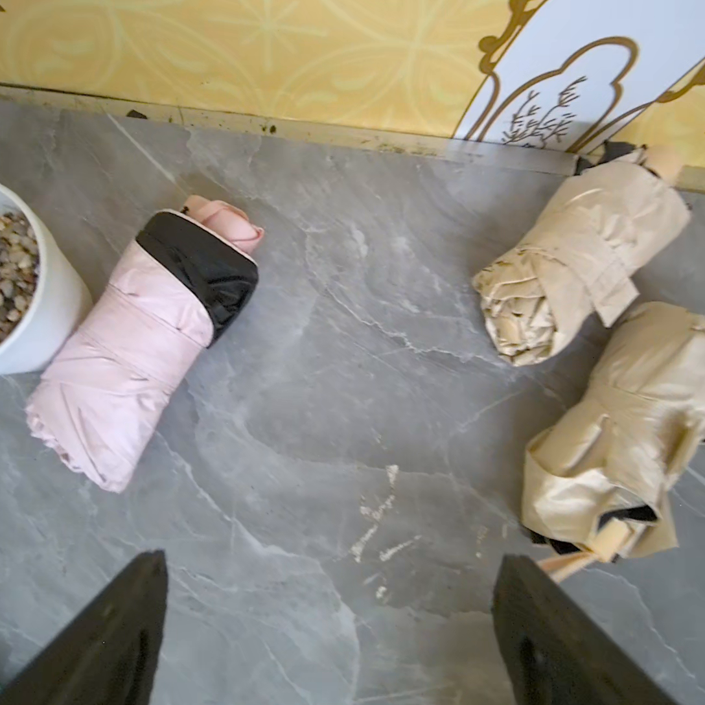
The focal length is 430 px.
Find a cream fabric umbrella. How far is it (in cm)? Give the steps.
Position in the image: (617, 211)
Edge pixels: (543, 212), (634, 298)
Size in pixels = sqrt((634 - 543)^2 + (298 - 212)^2) = 125 px
Actual size ≈ 7.7 cm
Depth = focal length * actual size / size in pixels = 430 * 7.7 / 125 = 26.5 cm
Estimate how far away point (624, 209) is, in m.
0.274
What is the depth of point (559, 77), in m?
0.293
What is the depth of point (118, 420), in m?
0.231
